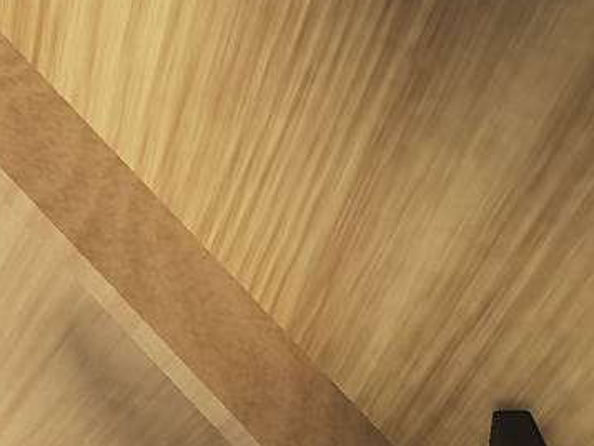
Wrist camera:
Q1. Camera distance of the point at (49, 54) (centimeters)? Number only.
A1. 11.9

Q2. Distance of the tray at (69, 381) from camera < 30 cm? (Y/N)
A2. Y.

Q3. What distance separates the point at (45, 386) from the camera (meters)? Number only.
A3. 0.153

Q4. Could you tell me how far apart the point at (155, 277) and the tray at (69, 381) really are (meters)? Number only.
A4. 0.051

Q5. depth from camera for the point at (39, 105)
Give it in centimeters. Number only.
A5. 11.7

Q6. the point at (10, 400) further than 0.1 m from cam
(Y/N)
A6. Y.

